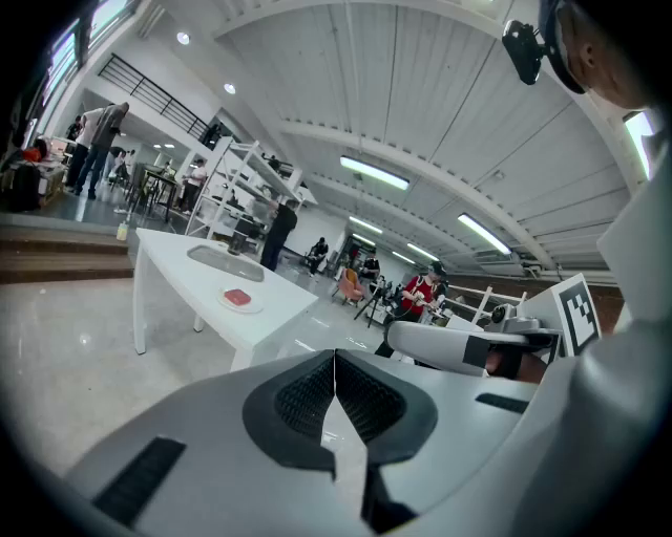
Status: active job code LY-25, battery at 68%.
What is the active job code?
The active job code is LY-25.
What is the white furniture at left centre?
A white table
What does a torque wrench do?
It tightens a fastener to a set torque.
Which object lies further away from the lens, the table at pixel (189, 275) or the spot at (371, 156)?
Comparing the spot at (371, 156) and the table at pixel (189, 275), the more distant object is the spot at (371, 156).
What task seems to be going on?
Working with hand-held grippers
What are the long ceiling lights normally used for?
They are used to light up the room.
